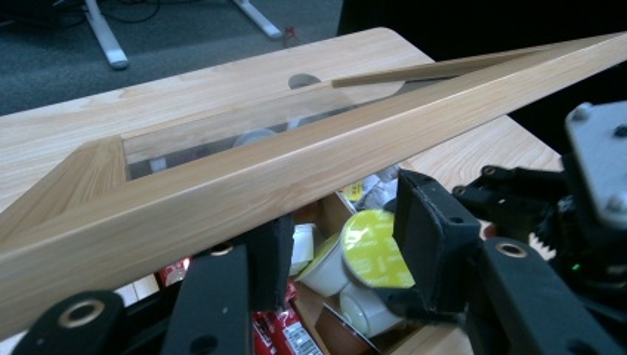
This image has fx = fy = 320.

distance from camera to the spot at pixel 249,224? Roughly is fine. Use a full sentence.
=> The range from the camera to the spot at pixel 249,224 is 7 cm.
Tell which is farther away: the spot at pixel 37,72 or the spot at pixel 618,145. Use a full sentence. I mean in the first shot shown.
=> Seen from the camera, of the spot at pixel 37,72 and the spot at pixel 618,145 the further one is the spot at pixel 37,72.
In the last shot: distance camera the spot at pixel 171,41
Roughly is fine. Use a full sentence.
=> The spot at pixel 171,41 sits 160 cm from the camera.
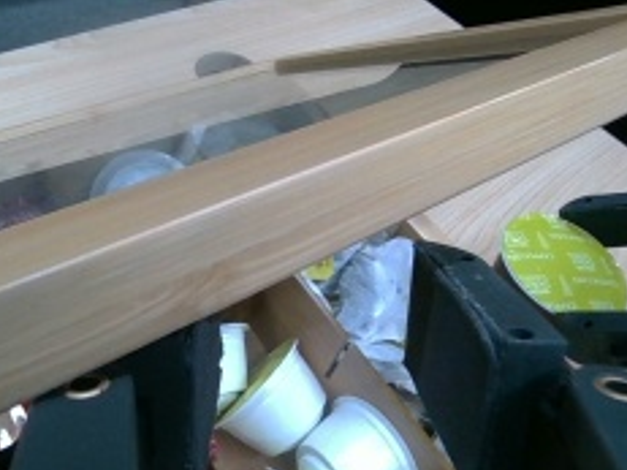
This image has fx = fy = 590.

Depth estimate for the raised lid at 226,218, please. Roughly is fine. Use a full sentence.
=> The raised lid at 226,218 is at a depth of 7 cm.
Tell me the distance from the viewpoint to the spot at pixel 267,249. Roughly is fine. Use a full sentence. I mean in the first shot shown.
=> The spot at pixel 267,249 has a depth from the camera of 7 cm.
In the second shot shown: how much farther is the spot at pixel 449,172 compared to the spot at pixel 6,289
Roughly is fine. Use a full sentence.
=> How much farther the spot at pixel 449,172 is than the spot at pixel 6,289 from the camera: 3 cm.
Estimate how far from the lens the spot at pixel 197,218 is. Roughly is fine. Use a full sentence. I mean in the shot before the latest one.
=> The distance between the lens and the spot at pixel 197,218 is 7 cm.
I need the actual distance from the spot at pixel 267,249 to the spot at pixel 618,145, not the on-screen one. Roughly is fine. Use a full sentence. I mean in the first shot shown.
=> The Euclidean distance from the spot at pixel 267,249 to the spot at pixel 618,145 measures 14 cm.
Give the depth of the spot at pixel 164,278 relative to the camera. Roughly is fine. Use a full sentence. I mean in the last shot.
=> The distance from the camera to the spot at pixel 164,278 is 7 cm.
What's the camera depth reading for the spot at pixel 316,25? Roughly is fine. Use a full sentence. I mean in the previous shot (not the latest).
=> The spot at pixel 316,25 lies at roughly 192 cm from the camera.
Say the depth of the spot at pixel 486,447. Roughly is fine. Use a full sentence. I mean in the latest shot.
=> The spot at pixel 486,447 has a depth from the camera of 8 cm.
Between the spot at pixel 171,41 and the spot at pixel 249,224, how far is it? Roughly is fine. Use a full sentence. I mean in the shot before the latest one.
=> From the spot at pixel 249,224 to the spot at pixel 171,41 it is 182 cm.
